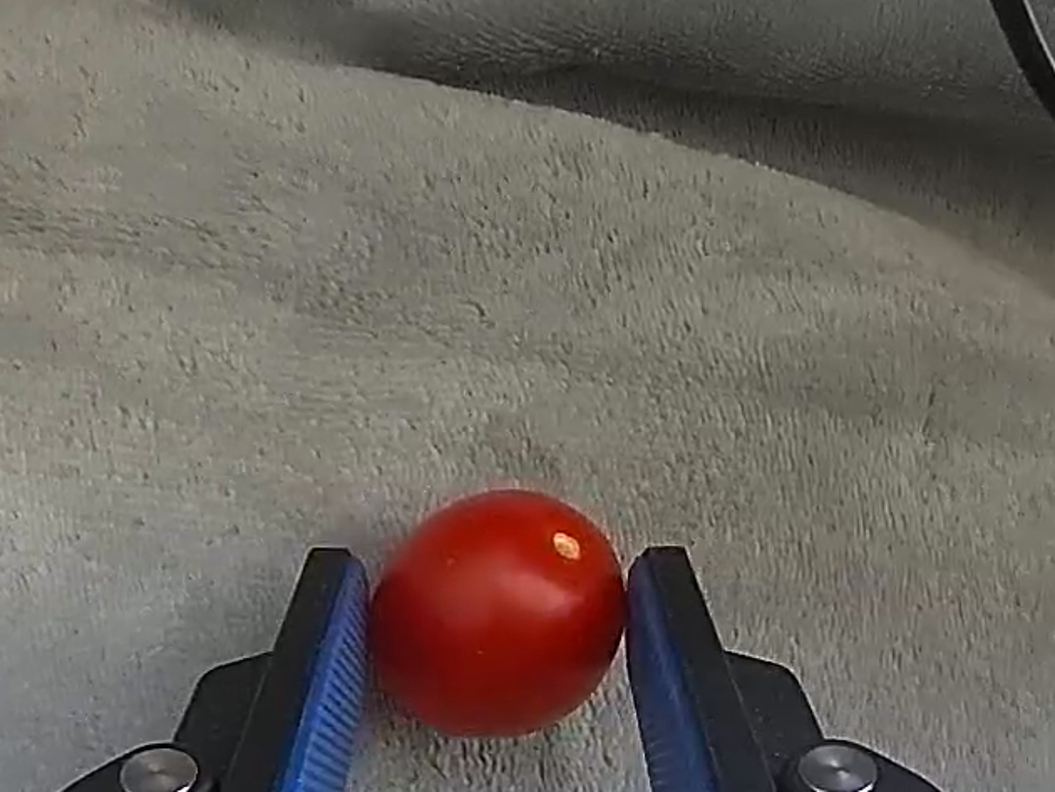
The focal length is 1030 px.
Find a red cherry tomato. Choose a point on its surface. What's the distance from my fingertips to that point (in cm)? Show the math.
Where the fingertips would meet: pixel (496, 578), depth ≈ 13.1 cm
Red cherry tomato: pixel (494, 617), depth ≈ 11.3 cm
Ahead = object depth − fingertip depth = 11.3 − 13.1 = -1.8 cm
Right of the fingertips ≈ 0.0 cm
Down from the fingertips ≈ 0.0 cm
Straight-line distance = √(ahead² + right² + down²) = √((-1.8)² + 0.0² + 0.0²) = 1.8 cm
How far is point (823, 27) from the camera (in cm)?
17.1
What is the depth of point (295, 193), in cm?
15.3
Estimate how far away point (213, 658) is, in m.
0.128
